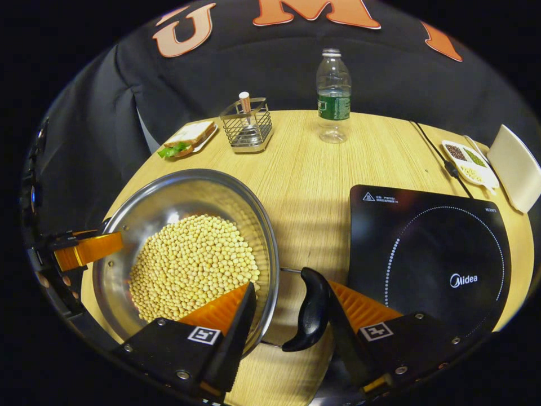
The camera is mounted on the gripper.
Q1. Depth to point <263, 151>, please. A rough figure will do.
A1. Around 354 mm

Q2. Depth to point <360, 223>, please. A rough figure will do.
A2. Around 172 mm

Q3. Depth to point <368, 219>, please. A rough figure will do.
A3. Around 172 mm

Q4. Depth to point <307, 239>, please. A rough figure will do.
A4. Around 214 mm

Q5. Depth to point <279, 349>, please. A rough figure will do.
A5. Around 133 mm

